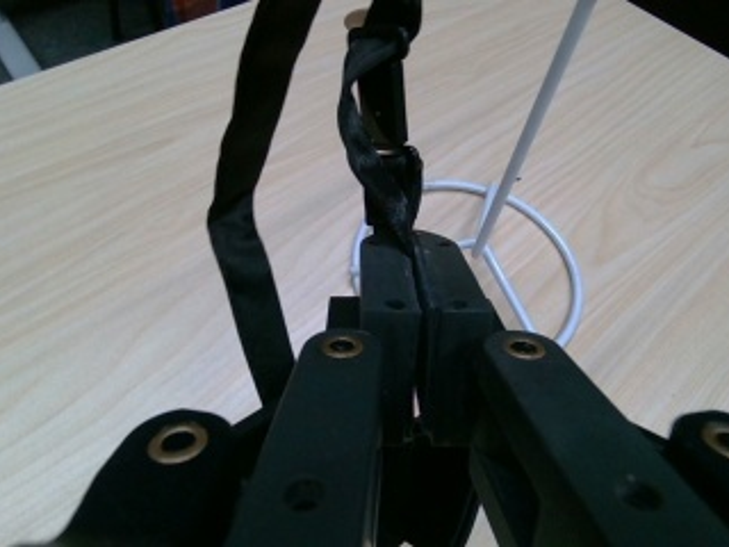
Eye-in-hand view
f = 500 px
In this picture, how far from the camera is the spot at [144, 206] (inches)?
Answer: About 11.9 inches.
How far back from the lens is the spot at [454, 425] (inches)?
Answer: Looks like 3.4 inches.
I want to know how far the spot at [454, 425] is from the spot at [709, 347]. (in inches)
Answer: approx 10.7 inches
Now find how far the spot at [511, 71] is from the spot at [87, 162]. (in inches)
Answer: Roughly 13.0 inches.
I want the one farther from the camera, the spot at [26, 333] or the spot at [493, 422].
Answer: The spot at [26, 333] is further away.
Estimate the distance from the camera to the spot at [87, 162]. (in inches)
Answer: Roughly 12.4 inches from the viewpoint.
